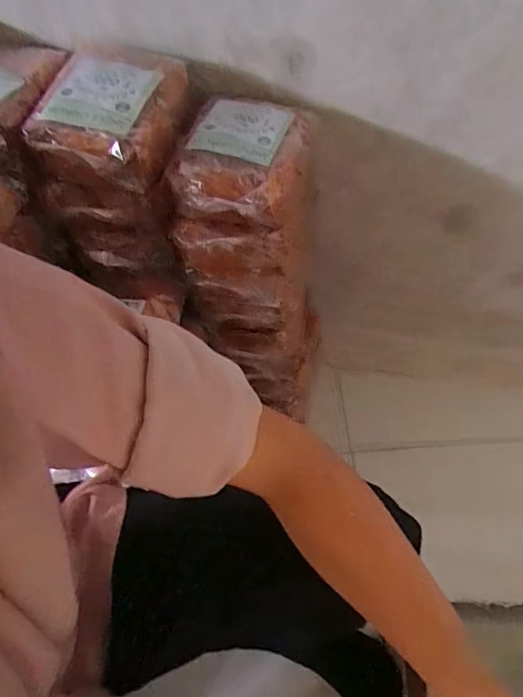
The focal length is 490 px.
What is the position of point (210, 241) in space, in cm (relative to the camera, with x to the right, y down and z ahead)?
(-5.4, -11.3, 51.7)

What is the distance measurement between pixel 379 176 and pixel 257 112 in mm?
178

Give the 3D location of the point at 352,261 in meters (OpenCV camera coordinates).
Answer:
(0.143, -0.137, 0.767)

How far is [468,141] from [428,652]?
0.543 m

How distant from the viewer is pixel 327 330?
895 mm

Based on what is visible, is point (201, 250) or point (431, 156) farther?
point (431, 156)

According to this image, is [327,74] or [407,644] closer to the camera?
[407,644]

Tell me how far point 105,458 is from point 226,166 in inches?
13.42

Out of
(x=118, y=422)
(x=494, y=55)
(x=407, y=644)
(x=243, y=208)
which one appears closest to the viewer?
(x=118, y=422)

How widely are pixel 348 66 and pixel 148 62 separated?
0.691 feet

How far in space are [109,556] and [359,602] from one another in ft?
0.733

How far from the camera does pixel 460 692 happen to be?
0.934 feet

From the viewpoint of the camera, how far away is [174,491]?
0.270m

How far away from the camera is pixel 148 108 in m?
0.477

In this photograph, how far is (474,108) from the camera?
1.857 ft

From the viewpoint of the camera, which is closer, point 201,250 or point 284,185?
point 284,185

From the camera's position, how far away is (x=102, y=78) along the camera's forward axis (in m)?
0.491

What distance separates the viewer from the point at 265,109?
0.536m

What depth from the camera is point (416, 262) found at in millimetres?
753

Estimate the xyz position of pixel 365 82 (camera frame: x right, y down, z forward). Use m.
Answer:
(0.114, -0.291, 0.534)

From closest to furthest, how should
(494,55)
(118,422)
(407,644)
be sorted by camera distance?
1. (118,422)
2. (407,644)
3. (494,55)

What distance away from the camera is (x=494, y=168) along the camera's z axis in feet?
1.972

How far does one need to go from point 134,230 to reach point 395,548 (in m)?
0.406
